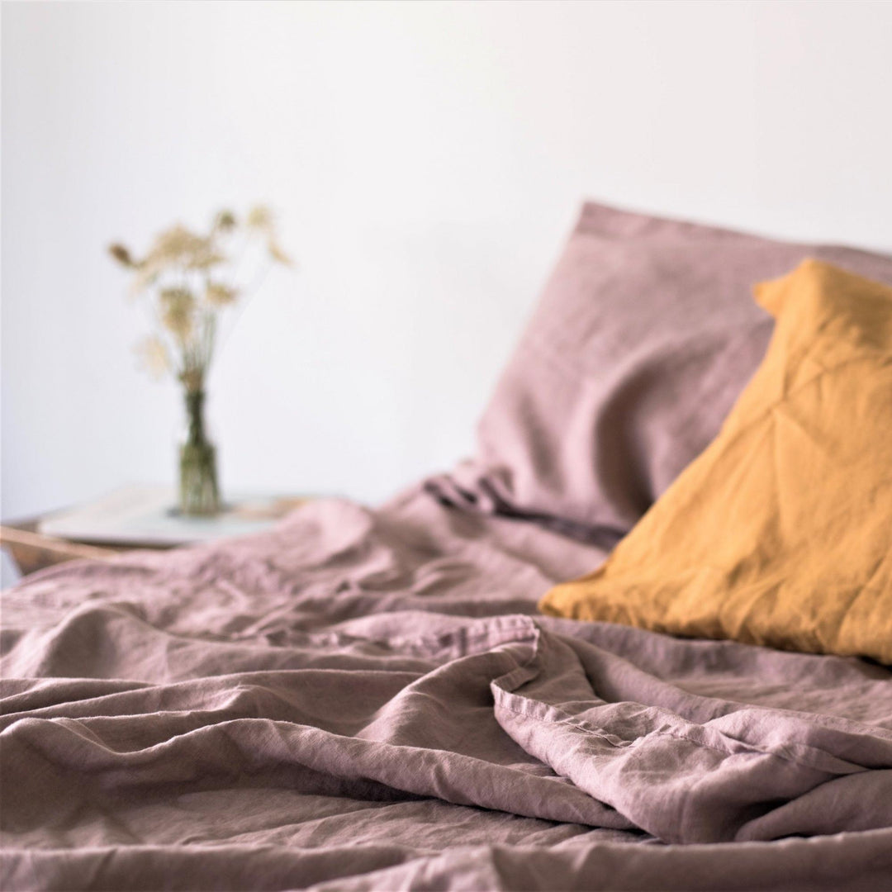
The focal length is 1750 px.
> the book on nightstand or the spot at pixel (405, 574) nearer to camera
spot at pixel (405, 574)
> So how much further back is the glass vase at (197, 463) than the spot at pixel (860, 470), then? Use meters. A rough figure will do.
0.7
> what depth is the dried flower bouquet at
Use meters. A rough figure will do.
2.3
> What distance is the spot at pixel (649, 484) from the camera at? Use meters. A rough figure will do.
1.9
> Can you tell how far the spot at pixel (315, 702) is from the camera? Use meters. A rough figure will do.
1.5
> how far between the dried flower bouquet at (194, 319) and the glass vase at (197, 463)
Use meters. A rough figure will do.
0.2
